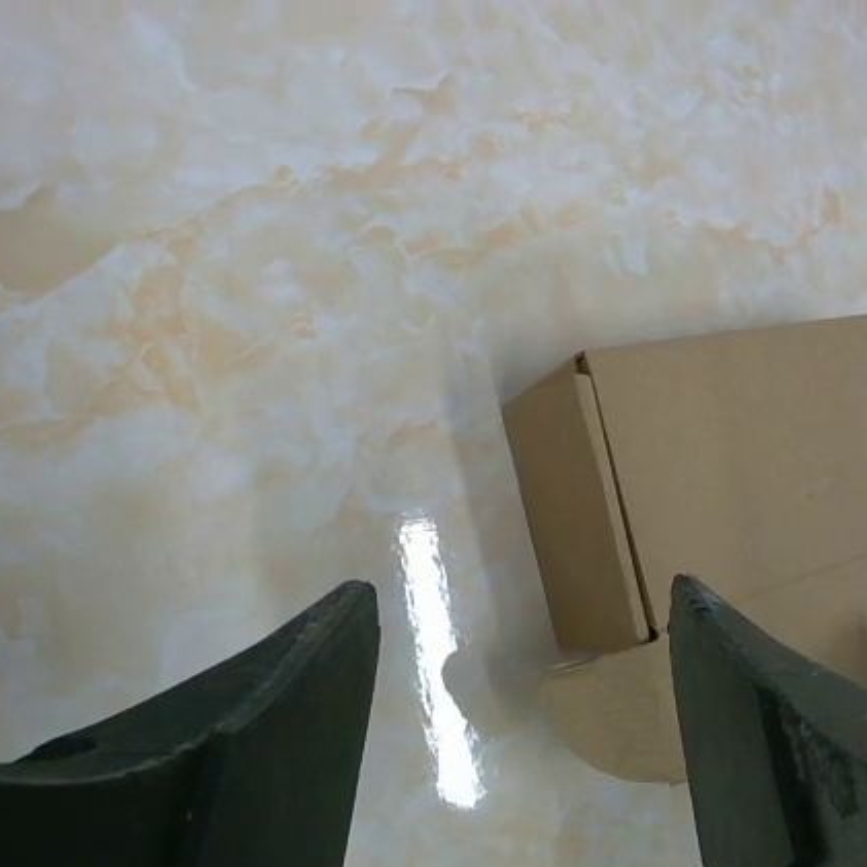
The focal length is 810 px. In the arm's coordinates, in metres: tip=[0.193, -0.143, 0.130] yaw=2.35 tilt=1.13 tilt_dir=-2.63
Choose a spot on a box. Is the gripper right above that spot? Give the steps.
Box: at (777, 464)
Where the gripper would land: (334, 617)
Gap right in the picture ≈ 0.141 m
Gap up in the picture ≈ 0.055 m
Picture right, in the arm's axes = (cos(yaw), sin(yaw)) = (cos(2.35), sin(2.35)) = (-0.703, 0.711)
Picture up, in the arm's axes = (-sin(yaw), cos(yaw)) = (-0.711, -0.703)
Move = gap right × picture right + gap up × picture up = 0.141 × (-0.703, 0.711) + 0.055 × (-0.711, -0.703) = (-0.138, 0.062) m
New position = tip + move = (0.193, -0.143) + (-0.138, 0.062) = (0.055, -0.081) m
Distance to move = √((-0.138)² + 0.062²) = 0.151 m
Lined up (within 0.02 m)? 0.151 ≥ 0.02, so no
